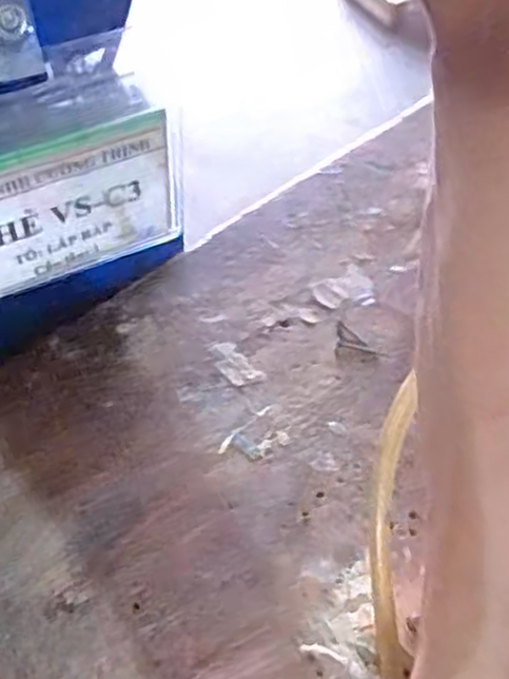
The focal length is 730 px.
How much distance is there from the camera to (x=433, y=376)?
0.22 metres

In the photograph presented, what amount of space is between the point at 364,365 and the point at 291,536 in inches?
4.98

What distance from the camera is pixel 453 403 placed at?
0.696 feet

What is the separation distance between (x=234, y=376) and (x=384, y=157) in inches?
9.33

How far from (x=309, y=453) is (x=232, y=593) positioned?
0.10 m

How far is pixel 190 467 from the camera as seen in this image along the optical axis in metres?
0.42

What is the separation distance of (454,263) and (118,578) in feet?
0.85

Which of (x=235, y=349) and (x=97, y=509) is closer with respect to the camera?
(x=97, y=509)

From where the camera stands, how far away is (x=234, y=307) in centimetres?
49.6

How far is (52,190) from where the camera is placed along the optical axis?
0.820 ft

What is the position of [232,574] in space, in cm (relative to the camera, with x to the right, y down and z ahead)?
(-1.2, 12.8, 38.5)

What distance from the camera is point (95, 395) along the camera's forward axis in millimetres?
444

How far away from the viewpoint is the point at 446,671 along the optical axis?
21.7cm

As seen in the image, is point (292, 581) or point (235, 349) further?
point (235, 349)

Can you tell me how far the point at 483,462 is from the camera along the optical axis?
20.3 cm

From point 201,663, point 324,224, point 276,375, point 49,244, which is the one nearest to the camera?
point 49,244

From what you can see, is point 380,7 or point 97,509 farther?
point 380,7

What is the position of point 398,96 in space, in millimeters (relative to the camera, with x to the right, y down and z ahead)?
(393, -656, 2119)

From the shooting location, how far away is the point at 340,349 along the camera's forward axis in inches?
18.69

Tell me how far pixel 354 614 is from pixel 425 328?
8.03 inches

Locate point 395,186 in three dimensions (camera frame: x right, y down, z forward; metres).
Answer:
(0.106, -0.113, 0.572)

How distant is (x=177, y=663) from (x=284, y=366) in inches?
7.67

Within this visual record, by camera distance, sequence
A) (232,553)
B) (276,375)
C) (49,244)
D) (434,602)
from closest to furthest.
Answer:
1. (434,602)
2. (49,244)
3. (232,553)
4. (276,375)
